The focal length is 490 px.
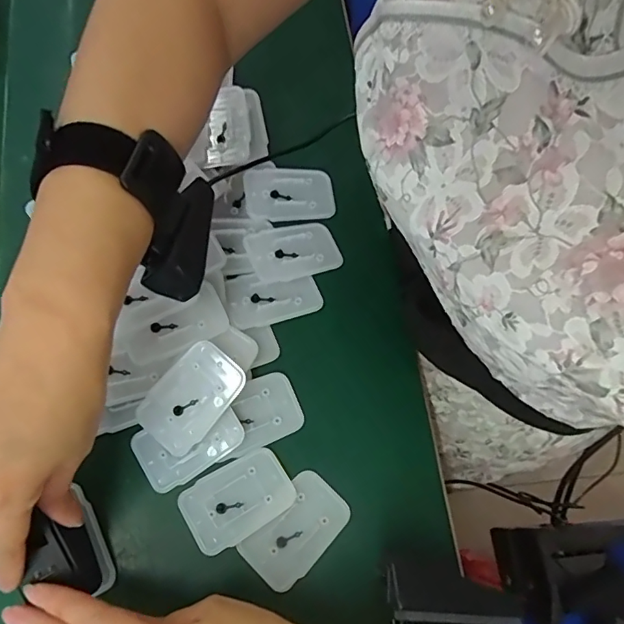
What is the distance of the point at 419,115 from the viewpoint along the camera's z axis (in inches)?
9.83

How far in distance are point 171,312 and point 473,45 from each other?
211mm

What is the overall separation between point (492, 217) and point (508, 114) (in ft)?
0.136

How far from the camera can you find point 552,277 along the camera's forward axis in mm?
203

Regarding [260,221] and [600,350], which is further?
[260,221]

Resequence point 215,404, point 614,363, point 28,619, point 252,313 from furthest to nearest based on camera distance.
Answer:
point 252,313
point 215,404
point 28,619
point 614,363

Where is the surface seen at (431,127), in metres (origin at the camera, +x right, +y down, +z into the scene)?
(0.053, -0.084, 0.248)

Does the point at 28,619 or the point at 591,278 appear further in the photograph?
the point at 28,619

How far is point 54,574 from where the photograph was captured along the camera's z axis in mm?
235

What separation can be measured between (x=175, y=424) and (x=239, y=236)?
0.148 metres

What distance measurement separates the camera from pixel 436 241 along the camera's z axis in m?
0.243

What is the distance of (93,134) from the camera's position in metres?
0.227

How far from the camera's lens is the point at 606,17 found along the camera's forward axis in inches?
6.81

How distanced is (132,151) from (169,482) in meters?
0.197

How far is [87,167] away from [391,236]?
0.230 metres

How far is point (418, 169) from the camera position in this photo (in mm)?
255

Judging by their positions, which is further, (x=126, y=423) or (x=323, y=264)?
(x=323, y=264)

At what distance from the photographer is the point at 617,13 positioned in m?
0.169

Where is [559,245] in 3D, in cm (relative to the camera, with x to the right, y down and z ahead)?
(9.3, -2.4, 20.6)

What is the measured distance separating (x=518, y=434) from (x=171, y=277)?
1.024 feet

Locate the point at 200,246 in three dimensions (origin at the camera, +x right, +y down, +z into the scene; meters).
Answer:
(-0.067, -0.038, 0.287)

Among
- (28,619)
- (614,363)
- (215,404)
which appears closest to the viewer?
(614,363)

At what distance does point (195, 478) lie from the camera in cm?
30.0
